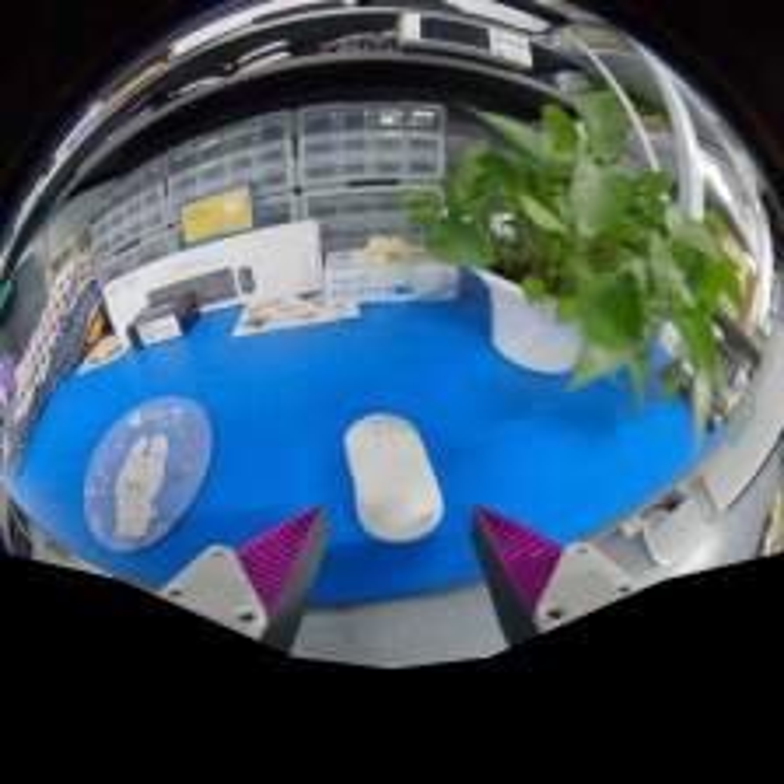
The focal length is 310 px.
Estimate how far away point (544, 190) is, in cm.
20.7
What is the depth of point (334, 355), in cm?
37.9
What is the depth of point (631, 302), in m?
0.147
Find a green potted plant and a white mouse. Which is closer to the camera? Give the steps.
Green potted plant: at (582, 264), depth ≈ 15.9 cm
White mouse: at (397, 495), depth ≈ 19.7 cm
Compare the depths: 15.9 < 19.7
Answer: green potted plant
